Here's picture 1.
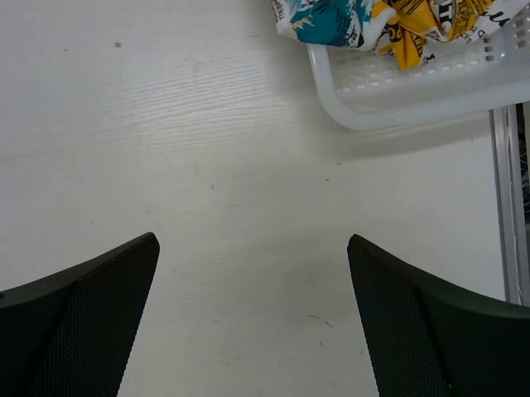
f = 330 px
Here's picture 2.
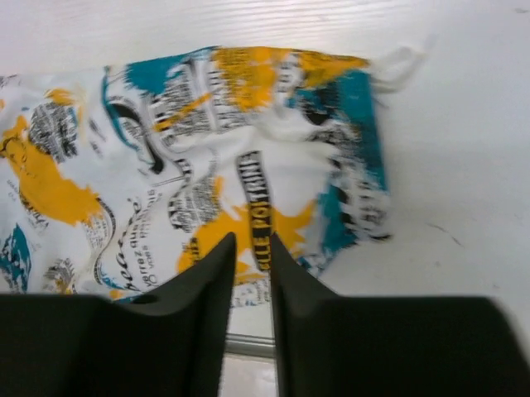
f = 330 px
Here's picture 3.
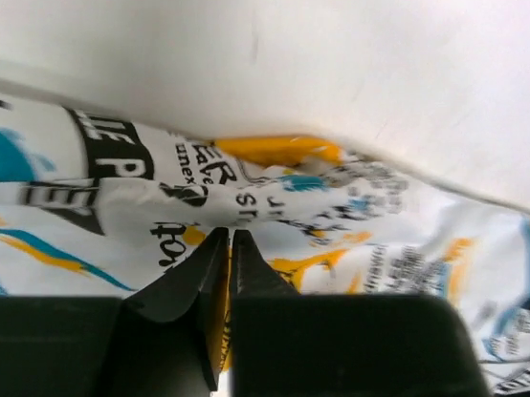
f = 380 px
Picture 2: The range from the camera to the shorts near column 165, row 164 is 28.0 cm.
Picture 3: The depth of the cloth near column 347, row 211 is 15.3 cm.
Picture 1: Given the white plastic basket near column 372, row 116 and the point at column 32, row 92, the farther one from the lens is the point at column 32, row 92.
